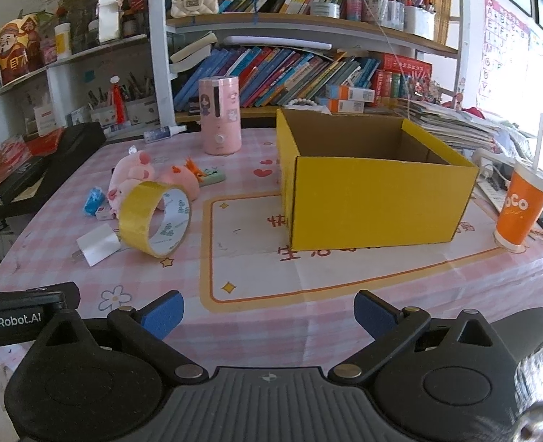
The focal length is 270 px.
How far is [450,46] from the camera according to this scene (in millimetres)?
641

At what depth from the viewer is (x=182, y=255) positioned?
0.999 feet

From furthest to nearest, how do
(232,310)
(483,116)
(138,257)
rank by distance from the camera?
(483,116), (138,257), (232,310)

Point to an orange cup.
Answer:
(523, 209)

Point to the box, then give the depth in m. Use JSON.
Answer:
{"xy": [371, 191], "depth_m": 0.268}

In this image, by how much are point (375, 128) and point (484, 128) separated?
416 mm

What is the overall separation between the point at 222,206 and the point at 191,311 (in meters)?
0.182

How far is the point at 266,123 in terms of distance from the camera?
29.04 inches

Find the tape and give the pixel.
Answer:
(154, 218)

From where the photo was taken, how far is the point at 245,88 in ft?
2.385

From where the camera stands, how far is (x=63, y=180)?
0.482m

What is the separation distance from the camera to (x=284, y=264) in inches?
11.67

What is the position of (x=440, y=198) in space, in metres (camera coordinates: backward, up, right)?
(-0.278, 0.028, 0.203)

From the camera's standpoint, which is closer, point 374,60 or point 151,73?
point 374,60

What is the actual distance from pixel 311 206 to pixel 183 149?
1.371ft

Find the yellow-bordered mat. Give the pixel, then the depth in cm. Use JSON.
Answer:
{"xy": [313, 263], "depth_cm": 29.7}

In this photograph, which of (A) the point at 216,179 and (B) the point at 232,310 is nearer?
(B) the point at 232,310

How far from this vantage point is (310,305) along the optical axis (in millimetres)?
251

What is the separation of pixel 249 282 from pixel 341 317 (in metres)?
0.101

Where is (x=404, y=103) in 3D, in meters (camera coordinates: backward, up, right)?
(-0.680, 0.352, 0.398)

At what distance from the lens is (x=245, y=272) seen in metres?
0.286
